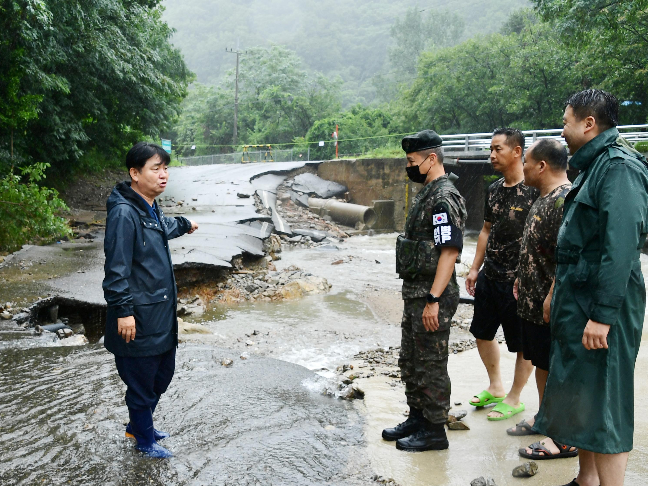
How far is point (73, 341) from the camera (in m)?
5.734
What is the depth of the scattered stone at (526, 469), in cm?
300.8
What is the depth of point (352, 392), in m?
4.484
